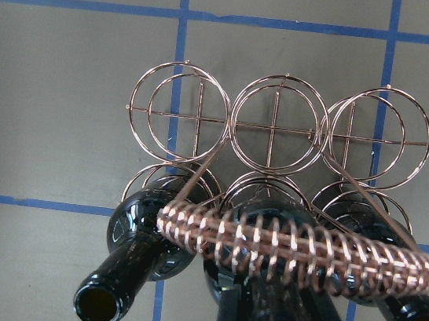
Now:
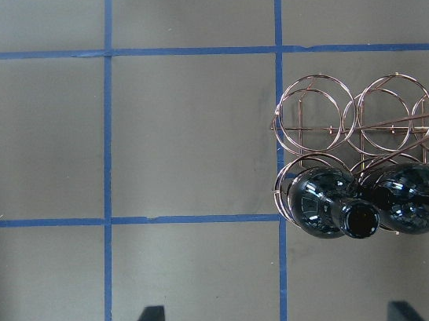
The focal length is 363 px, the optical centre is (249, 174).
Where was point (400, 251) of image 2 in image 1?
hidden
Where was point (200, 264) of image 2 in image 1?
[69, 257]
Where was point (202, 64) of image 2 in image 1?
[88, 23]
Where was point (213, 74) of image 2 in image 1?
[100, 37]
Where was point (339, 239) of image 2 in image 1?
hidden
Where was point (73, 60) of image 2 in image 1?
out of view
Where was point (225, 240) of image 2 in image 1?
[99, 235]
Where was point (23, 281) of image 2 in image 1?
out of view
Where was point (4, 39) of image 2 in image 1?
out of view
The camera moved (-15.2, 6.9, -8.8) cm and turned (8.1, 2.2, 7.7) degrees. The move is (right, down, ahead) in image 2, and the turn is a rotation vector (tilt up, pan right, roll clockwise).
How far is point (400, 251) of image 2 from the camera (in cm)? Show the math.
In image 1: hidden, so can't triangulate
Depth by eye ~ 51.3 cm
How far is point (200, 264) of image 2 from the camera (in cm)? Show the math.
In image 1: (69, 257)
Lens distortion: small
Without the rotation = (69, 257) rotated by (-8.1, -2.2, -7.7) degrees = (59, 342)
Parallax in x = 59 - 200 = -141 px
Pixels from centre = 59 - 249 = -190 px
Depth = (focal length * move right - pixels from centre * move ahead) / parallax = (363 * (-15.2) - (-190) * (-8.8)) / (-141) = (-5517.6 - 1672) / (-141) = -7189.6 / (-141) = 51.0 cm
